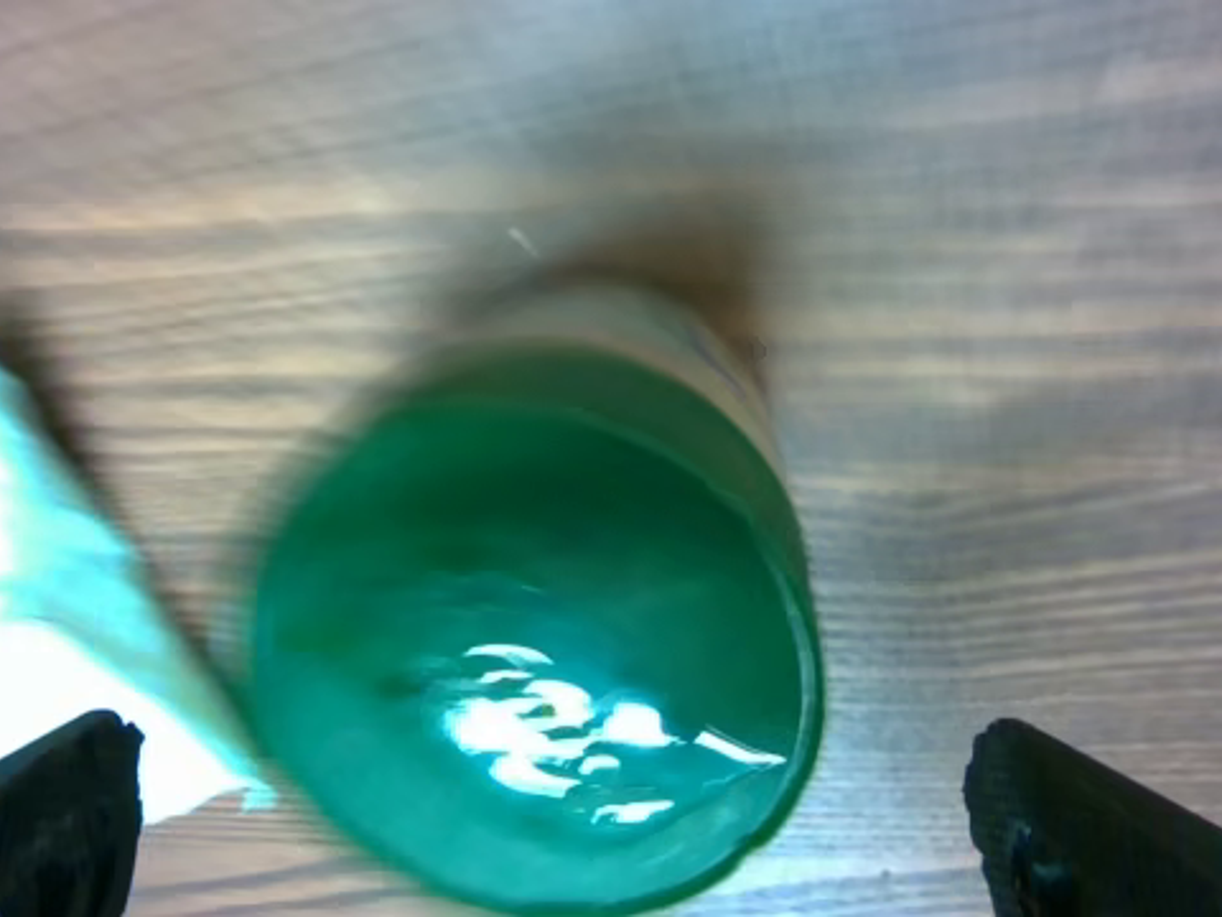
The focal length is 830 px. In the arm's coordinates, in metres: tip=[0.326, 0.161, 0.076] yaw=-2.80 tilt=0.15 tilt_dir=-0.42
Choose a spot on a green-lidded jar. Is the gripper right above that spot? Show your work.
Green-lidded jar: pixel (535, 658)
Where the gripper would land: (574, 757)
Offset right in the picture ~ -0.003 m
Offset up in the picture ~ 0.017 m
Picture right, in the arm's axes = (cos(yaw), sin(yaw)) = (cos(-2.80), sin(-2.80)) = (-0.942, -0.335)
Picture up, in the arm's axes = (-sin(yaw), cos(yaw)) = (0.335, -0.942)
Move = offset right * picture right + offset up * picture up = -0.003 * (-0.942, -0.335) + 0.017 * (0.335, -0.942) = (0.009, -0.015) m
New position = tip + move = (0.326, 0.161) + (0.009, -0.015) = (0.335, 0.146) m
Length of the move = sqrt(0.009**2 + (-0.015)**2) = 0.017 m
Lined up (within 0.02 m)? 0.017 < 0.02, so yes
